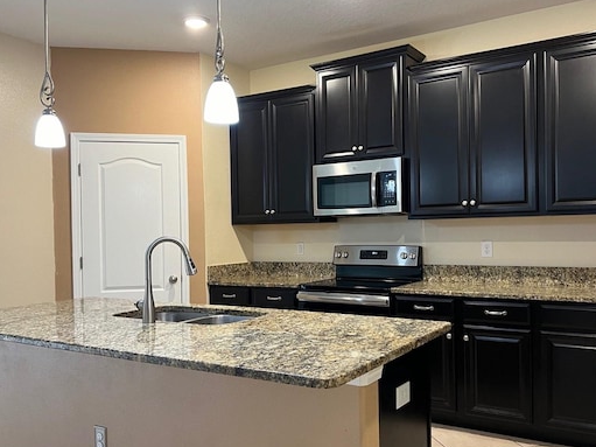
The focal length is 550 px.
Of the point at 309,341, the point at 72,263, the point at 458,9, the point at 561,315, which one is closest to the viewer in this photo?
the point at 309,341

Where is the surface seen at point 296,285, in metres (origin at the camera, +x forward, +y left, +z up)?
(4.00, 0.01, -0.45)

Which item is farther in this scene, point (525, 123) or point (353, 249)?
point (353, 249)

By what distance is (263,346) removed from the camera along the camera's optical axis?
5.99 feet

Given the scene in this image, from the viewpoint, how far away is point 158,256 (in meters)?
4.31

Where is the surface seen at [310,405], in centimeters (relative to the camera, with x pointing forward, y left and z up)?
(176, -4, -59)

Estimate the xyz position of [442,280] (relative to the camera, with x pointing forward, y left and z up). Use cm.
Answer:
(390, -103, -41)

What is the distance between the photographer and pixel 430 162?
3.67 metres

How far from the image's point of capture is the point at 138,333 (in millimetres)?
2120

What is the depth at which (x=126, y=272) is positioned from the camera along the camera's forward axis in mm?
4318

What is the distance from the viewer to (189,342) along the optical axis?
1.92 m

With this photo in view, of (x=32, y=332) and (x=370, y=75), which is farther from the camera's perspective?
(x=370, y=75)

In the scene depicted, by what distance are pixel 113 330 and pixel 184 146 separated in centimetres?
245

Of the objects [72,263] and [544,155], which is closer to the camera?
[544,155]

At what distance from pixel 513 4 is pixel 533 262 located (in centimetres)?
165

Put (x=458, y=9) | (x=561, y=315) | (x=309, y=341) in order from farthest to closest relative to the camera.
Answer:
(x=458, y=9) > (x=561, y=315) > (x=309, y=341)

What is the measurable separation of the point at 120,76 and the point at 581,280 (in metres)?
3.58

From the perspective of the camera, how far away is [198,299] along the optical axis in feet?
14.4

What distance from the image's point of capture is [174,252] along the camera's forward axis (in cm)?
437

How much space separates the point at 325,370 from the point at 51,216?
3.35 meters

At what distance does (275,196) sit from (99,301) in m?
1.75

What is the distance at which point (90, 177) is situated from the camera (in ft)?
14.0

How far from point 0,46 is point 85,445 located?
2922mm
